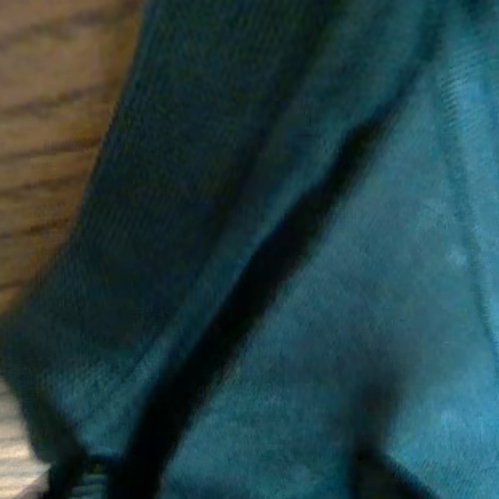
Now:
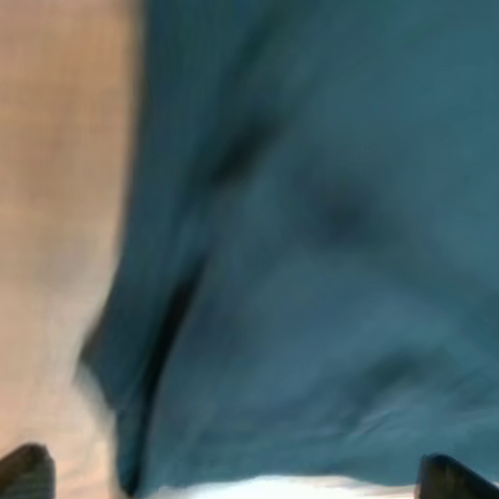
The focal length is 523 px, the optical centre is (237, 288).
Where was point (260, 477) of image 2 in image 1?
out of view
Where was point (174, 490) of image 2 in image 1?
out of view
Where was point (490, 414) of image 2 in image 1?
out of view
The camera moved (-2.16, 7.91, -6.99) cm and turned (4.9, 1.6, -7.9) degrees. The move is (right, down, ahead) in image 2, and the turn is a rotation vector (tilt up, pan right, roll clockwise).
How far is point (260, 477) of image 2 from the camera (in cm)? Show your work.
Match in image 1: out of view, so can't triangulate
Estimated depth: about 23.5 cm
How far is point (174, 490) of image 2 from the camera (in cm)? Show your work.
Match in image 1: out of view, so can't triangulate
Estimated depth: about 23.7 cm
